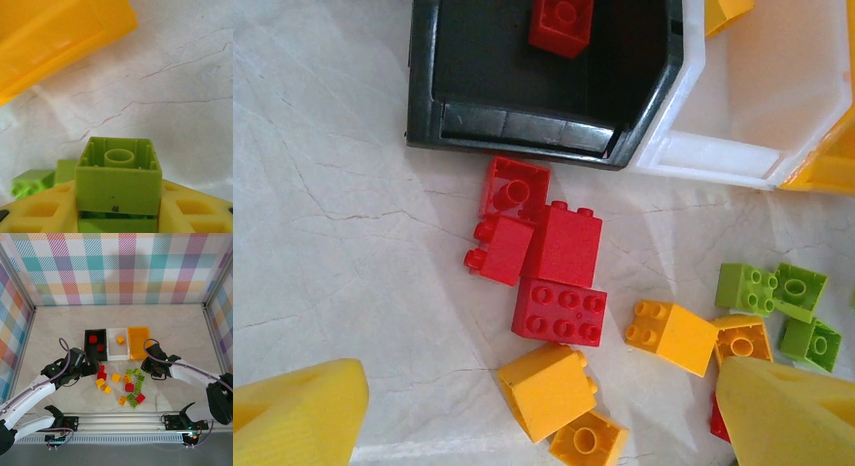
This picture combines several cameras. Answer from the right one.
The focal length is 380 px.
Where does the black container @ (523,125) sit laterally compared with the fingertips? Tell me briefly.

Something like 0.8 centimeters left.

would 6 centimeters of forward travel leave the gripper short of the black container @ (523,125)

yes

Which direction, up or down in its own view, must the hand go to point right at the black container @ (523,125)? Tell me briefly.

I'd say up.

